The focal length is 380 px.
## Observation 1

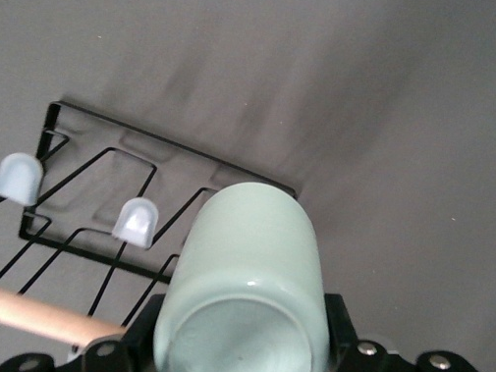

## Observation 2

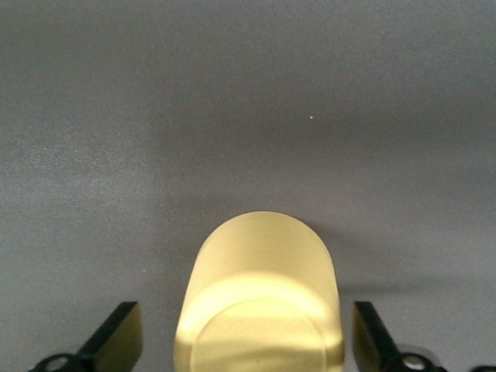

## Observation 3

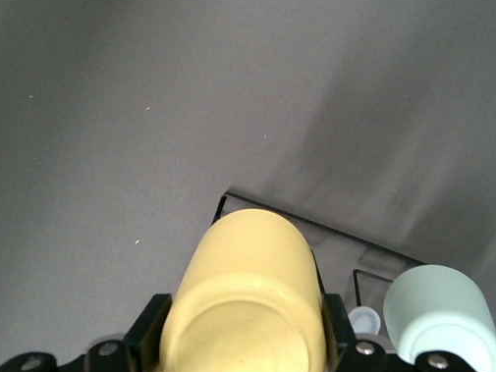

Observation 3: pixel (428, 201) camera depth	13.8in
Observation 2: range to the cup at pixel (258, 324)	4.8in
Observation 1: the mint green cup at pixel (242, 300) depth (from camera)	4.7in
